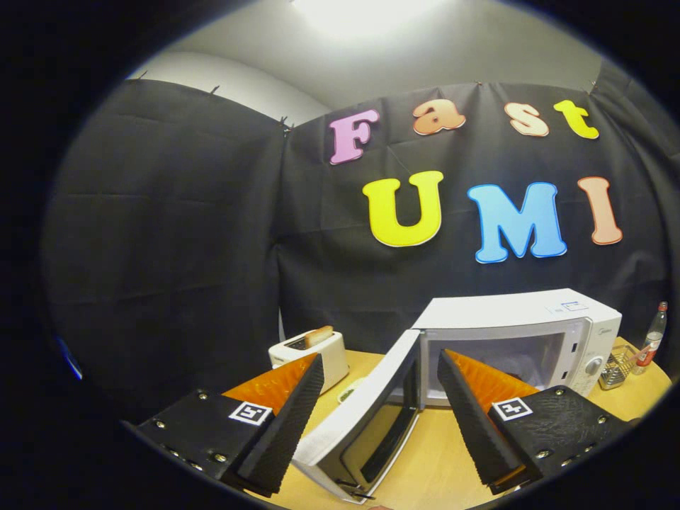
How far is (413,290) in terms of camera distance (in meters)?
0.77

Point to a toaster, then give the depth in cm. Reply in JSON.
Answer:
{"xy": [333, 361], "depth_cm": 55.7}

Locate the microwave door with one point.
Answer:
(363, 418)

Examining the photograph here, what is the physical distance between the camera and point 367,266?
860 millimetres

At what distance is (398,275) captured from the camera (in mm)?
802

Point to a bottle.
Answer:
(652, 336)

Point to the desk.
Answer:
(431,460)

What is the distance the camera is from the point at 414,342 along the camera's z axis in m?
0.32

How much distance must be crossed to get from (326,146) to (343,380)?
111.0cm

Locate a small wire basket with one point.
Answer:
(615, 367)

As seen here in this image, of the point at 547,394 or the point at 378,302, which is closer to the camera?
the point at 547,394

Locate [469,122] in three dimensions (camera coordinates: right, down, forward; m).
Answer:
(0.489, -0.635, 0.689)

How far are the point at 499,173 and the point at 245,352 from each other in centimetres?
124.1

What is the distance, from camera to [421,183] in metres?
0.79

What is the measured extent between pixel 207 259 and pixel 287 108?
70.06 inches

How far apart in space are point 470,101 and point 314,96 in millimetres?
2017

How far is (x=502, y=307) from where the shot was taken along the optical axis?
371 mm

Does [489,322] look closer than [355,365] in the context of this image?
Yes

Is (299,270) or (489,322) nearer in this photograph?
(489,322)

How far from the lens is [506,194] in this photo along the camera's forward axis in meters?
0.62

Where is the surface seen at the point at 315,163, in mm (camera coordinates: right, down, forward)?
(-131, -494, 1028)

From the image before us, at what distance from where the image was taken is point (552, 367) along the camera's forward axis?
23.8cm
